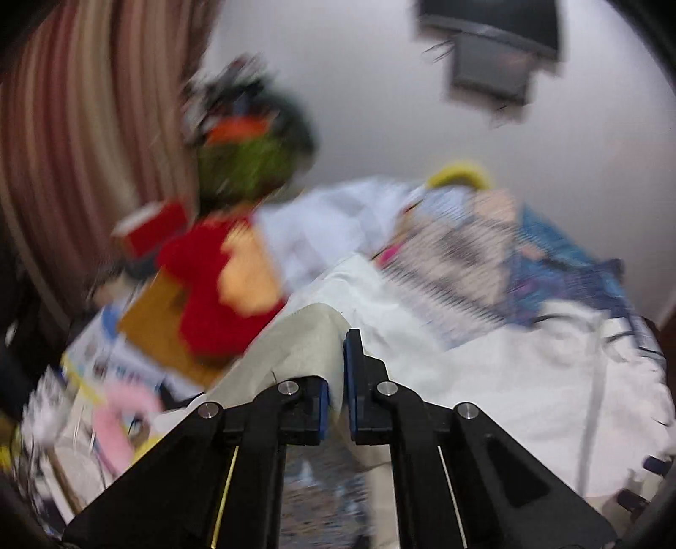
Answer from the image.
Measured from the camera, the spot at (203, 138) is 112.1 centimeters away.
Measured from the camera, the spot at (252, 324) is 37.0 centimeters away.
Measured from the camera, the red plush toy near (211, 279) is 37.3 centimeters away.
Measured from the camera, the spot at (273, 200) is 145.0 centimeters away.
